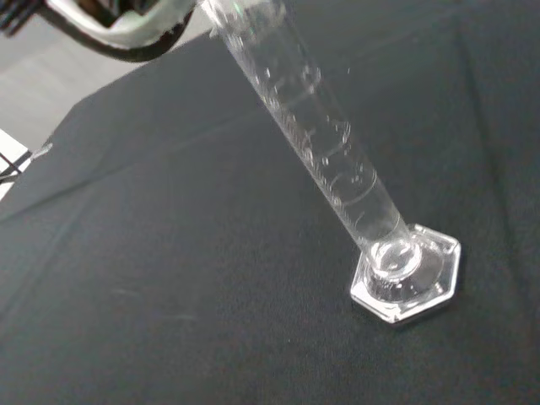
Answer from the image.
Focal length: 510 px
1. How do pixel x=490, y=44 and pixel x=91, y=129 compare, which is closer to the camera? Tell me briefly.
Pixel x=490, y=44 is closer to the camera.
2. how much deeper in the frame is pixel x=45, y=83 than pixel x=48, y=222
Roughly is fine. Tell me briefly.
Depth difference is 1.55 m.
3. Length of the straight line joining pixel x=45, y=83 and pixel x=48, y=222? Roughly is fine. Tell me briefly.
Around 1.77 m, point to point.
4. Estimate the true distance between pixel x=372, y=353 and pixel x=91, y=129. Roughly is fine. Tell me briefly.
It's about 0.67 m.
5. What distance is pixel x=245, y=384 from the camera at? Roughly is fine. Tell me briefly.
That's 0.29 m.
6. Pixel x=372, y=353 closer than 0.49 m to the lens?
yes
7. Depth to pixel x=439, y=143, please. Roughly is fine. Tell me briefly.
The depth is 0.35 m.
